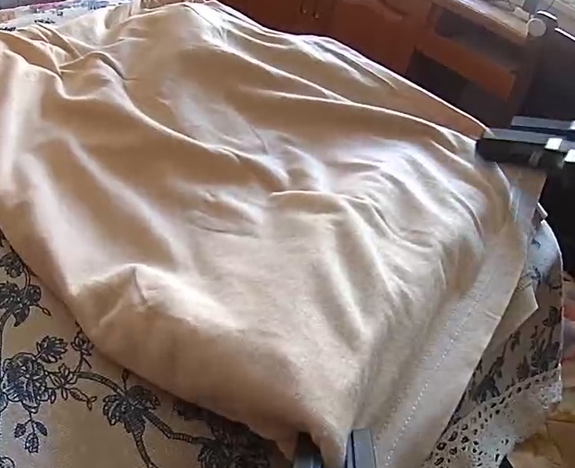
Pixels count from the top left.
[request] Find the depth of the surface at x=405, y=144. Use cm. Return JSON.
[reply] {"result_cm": 25.3}
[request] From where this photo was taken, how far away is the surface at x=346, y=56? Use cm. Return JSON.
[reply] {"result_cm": 30.8}
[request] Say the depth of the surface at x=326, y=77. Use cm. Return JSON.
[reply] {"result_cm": 29.0}
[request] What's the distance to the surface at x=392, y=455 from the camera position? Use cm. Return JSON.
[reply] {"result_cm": 13.9}
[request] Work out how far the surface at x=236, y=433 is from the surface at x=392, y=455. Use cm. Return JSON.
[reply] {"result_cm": 5.1}
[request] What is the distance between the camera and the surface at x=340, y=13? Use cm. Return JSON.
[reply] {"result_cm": 138.5}
